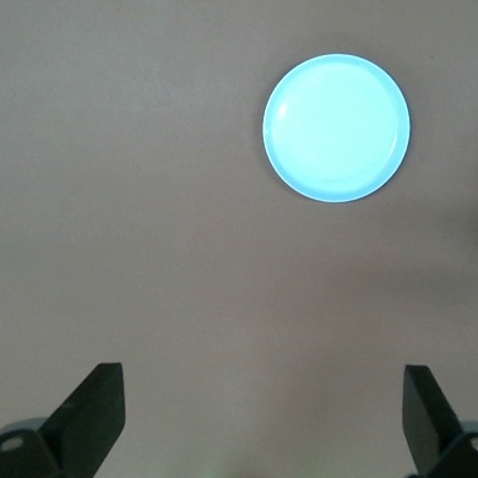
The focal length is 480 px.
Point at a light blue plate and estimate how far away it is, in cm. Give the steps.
Pixel: (336, 114)
Endpoints: (284, 180), (388, 76)
Size in the image = √((388 - 284)² + (180 - 76)²) = 147 px
Real size ≈ 18.5 cm
Distance = focal length × real size / size in the image = 480 × 18.5 / 147 = 60.4 cm
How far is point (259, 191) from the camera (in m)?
0.636
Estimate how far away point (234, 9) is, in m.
0.600
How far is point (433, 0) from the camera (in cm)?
59.1
